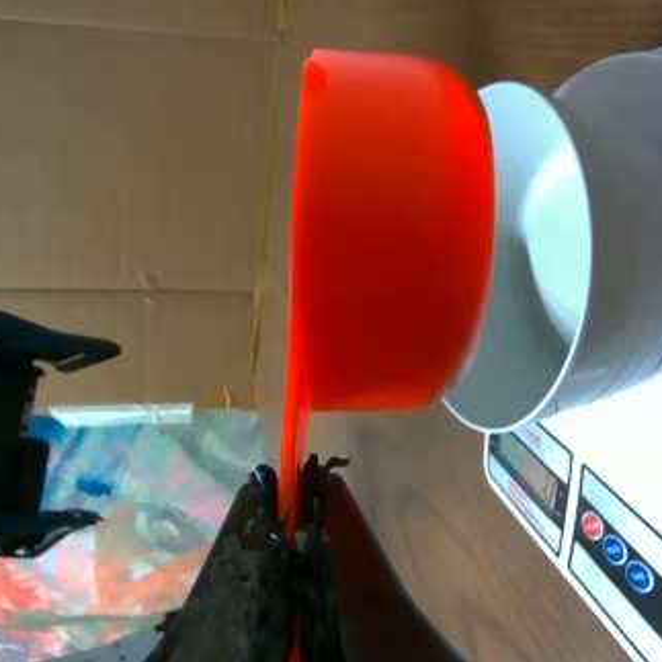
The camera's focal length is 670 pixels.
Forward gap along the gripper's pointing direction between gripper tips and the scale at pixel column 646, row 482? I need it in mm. 118 millimeters.
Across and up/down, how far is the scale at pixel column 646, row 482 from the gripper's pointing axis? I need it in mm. 134 millimeters right, then 91 millimeters down.
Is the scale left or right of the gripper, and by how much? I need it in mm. 134 millimeters right.
